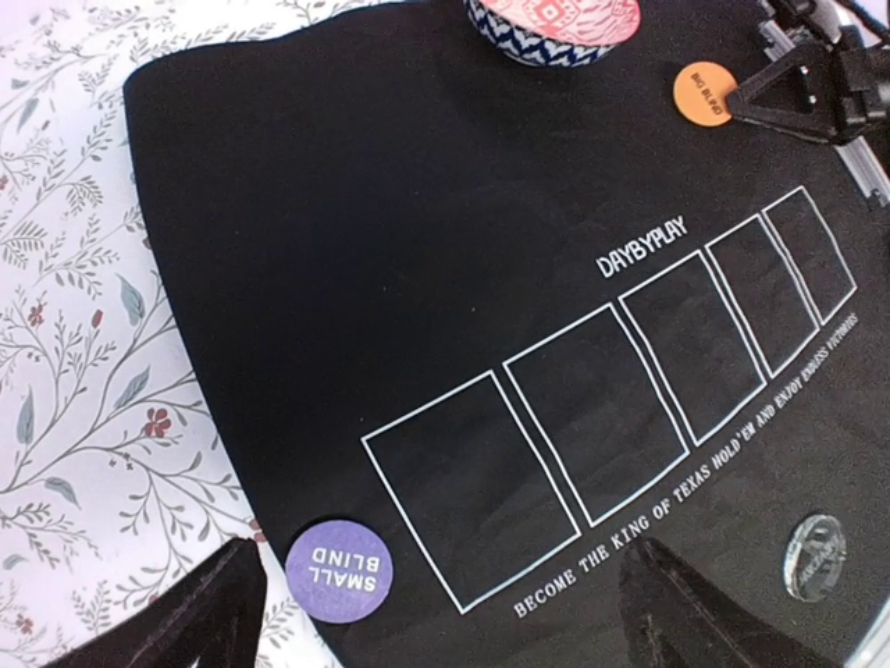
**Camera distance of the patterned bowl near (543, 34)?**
21.8 centimetres.

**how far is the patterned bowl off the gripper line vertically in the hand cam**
13.6 centimetres up.

